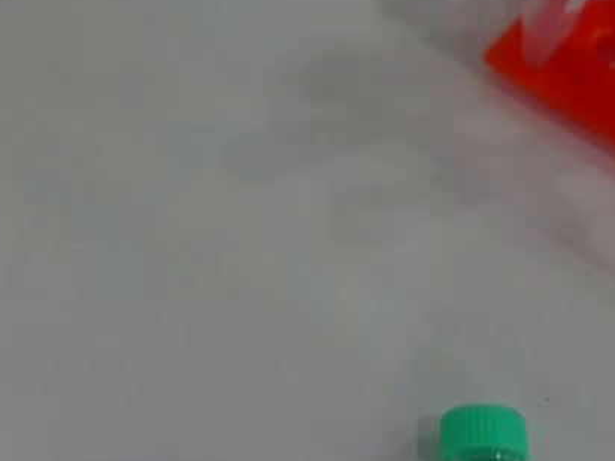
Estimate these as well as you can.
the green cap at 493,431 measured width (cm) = 1.2
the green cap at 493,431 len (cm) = 2.0
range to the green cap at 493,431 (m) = 0.222
